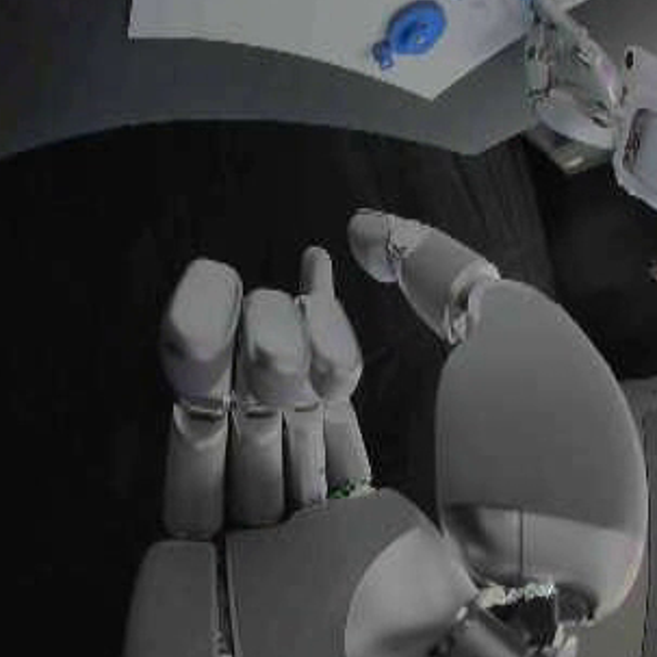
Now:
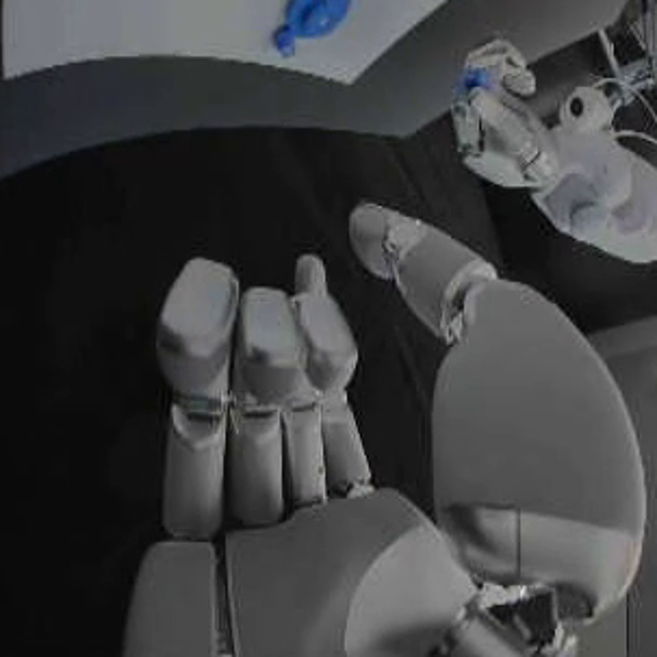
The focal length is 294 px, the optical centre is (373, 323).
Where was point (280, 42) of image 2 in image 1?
[379, 55]
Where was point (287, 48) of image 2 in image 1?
[385, 62]
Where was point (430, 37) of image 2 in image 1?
[509, 66]
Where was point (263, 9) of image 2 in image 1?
[368, 24]
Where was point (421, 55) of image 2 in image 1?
[499, 81]
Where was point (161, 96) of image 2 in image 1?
[266, 86]
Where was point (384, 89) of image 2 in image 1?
[462, 110]
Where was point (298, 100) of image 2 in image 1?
[384, 110]
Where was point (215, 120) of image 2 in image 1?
[309, 116]
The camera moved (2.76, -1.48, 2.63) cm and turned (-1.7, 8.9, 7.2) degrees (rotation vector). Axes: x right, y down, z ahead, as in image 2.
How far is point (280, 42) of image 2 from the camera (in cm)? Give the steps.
Same point in image 1: (379, 55)
Lens distortion: too large to triangulate
Depth ≈ 21.5 cm
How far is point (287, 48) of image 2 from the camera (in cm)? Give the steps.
Same point in image 1: (385, 62)
Lens distortion: too large to triangulate
Depth ≈ 22.0 cm
